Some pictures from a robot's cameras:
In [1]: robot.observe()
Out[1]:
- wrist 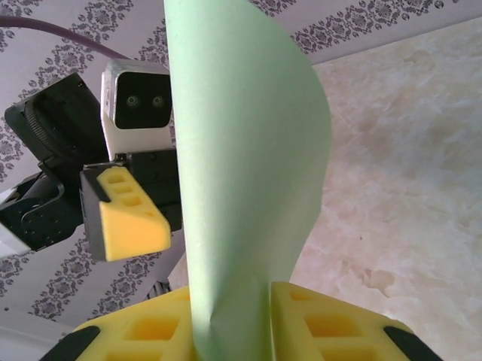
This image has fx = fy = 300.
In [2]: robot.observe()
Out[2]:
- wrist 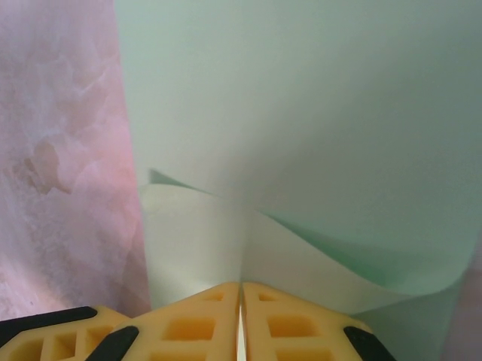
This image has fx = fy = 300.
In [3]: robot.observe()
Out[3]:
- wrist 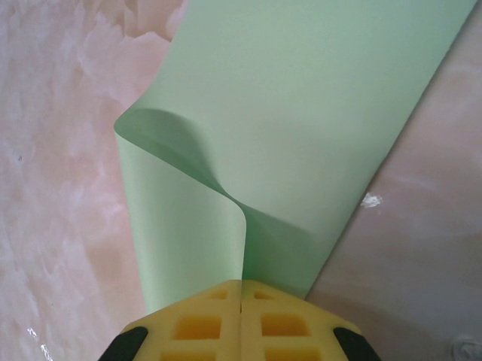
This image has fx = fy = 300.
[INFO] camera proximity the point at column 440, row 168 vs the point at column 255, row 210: the point at column 440, row 168
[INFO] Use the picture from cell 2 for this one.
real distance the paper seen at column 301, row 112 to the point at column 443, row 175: 0.032 meters
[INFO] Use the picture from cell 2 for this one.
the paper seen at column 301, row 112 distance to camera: 0.069 meters
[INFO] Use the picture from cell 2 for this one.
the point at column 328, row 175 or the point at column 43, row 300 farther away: the point at column 43, row 300
